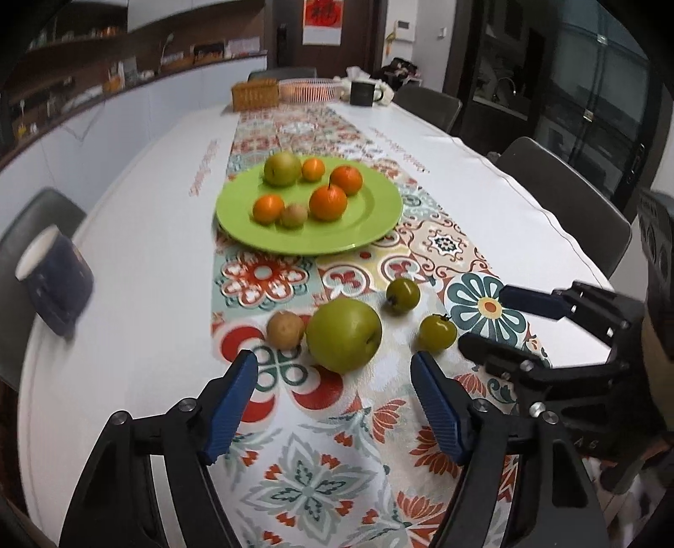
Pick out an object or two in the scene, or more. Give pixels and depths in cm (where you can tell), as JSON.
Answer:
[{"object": "pink basket", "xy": [310, 89], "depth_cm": 70.6}, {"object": "wicker box", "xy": [255, 95], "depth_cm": 64.8}, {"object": "green plate", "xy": [337, 240], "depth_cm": 23.7}, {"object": "black mug", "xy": [363, 93], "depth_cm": 70.7}, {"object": "small brown fruit", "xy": [285, 330], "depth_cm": 16.9}, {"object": "dark blue mug", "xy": [55, 283]}]

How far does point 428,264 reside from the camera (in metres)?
0.250

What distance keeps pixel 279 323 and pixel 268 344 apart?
2.7 centimetres

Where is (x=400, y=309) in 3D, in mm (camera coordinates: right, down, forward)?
(52, 18, 199)

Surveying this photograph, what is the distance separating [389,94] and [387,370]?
106.4cm

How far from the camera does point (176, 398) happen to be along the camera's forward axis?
15.0 centimetres

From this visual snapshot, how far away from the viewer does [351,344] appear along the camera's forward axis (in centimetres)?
14.7

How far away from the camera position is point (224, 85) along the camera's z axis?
126.8 centimetres

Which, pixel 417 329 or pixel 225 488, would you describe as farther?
pixel 417 329

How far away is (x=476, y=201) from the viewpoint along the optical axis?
1.154 ft

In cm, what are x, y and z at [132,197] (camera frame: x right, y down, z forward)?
(-35.0, -15.6, 33.0)

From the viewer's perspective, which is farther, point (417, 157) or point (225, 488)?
point (417, 157)

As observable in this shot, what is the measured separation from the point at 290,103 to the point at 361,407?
3.181 feet

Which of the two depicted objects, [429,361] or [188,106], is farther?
[188,106]

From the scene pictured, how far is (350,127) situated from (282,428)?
0.626 m

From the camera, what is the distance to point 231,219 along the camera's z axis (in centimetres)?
25.0

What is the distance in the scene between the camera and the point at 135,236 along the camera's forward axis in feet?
0.859

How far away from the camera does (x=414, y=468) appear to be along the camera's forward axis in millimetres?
131
